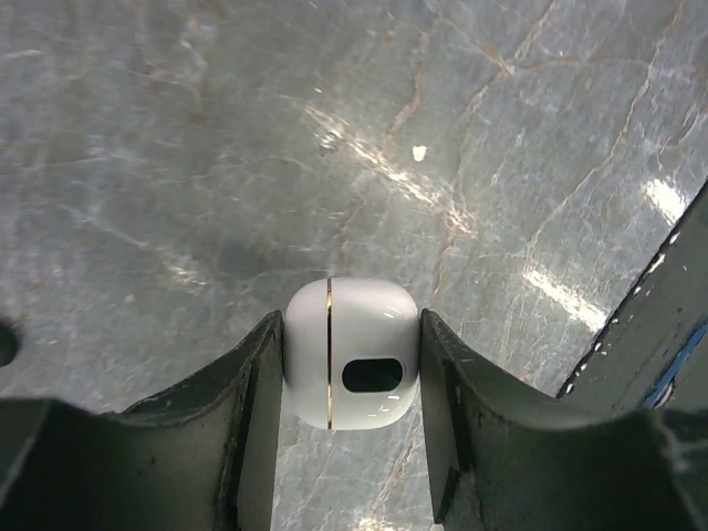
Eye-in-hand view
How far into the scene is pixel (251, 353), counting from the camera? I need it in centimeters.
Answer:
10.5 cm
If I'm looking through this camera, how far away is pixel (178, 105)? I need it in centimeters.
Answer:
16.3 cm
Which sits closer to the camera, pixel (447, 379) or pixel (677, 49), in this frame?
Answer:
pixel (447, 379)
Depth of pixel (469, 436) from the viewer? I need it in centimeters.
Answer:
7.8 cm
Find the depth of pixel (679, 288). I need it in centimeters.
Answer:
25.1 cm
Work out how far pixel (81, 40) is from the camera's viewpoint. I need it in centimeters.
Answer:
15.0 cm
